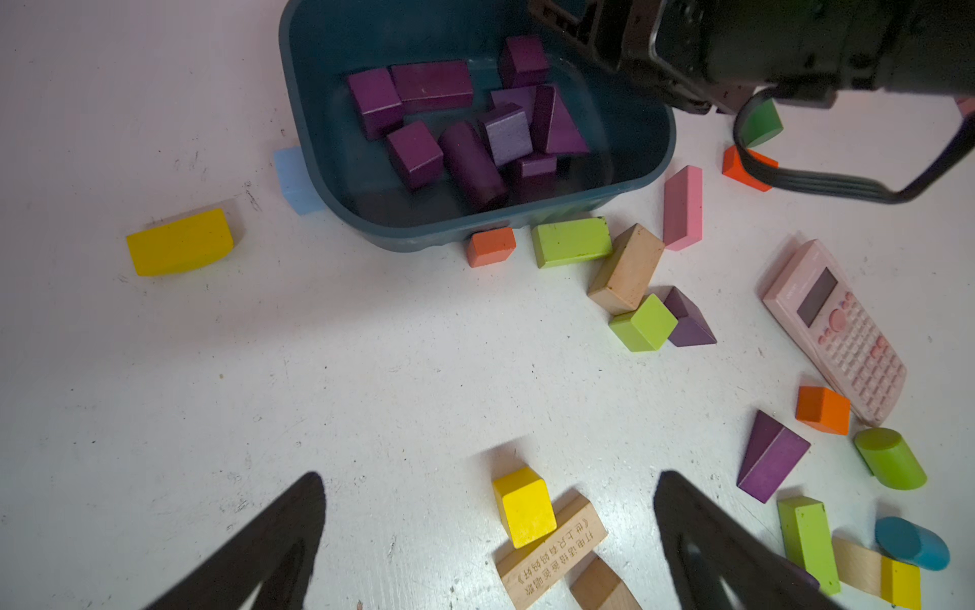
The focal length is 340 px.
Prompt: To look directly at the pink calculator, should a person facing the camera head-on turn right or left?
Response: left

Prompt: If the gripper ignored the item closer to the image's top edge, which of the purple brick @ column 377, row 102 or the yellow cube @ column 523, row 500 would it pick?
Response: the yellow cube

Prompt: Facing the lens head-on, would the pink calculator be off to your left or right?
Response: left

